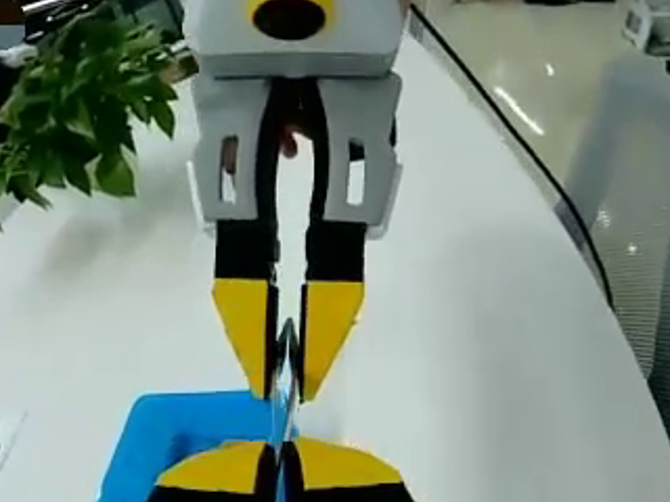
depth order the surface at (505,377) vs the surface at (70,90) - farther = surface at (70,90)
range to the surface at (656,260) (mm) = 302
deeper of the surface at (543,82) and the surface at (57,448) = surface at (543,82)
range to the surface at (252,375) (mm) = 154
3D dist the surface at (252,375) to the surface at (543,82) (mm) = 3212
